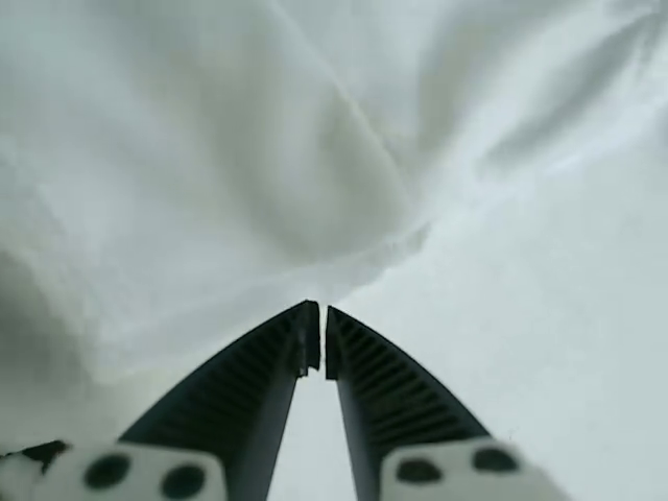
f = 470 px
The white fabric at column 210, row 177 has a depth from the camera of 13.2 centimeters.
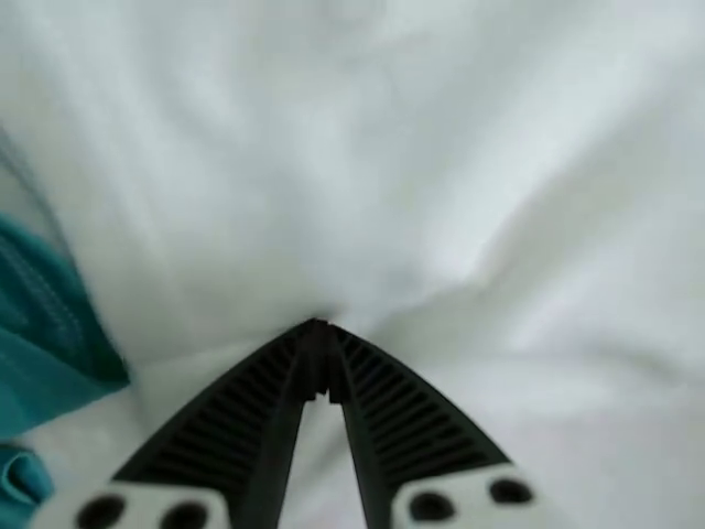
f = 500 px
The white shirt at column 420, row 165 has a depth from the camera of 11.1 centimeters.
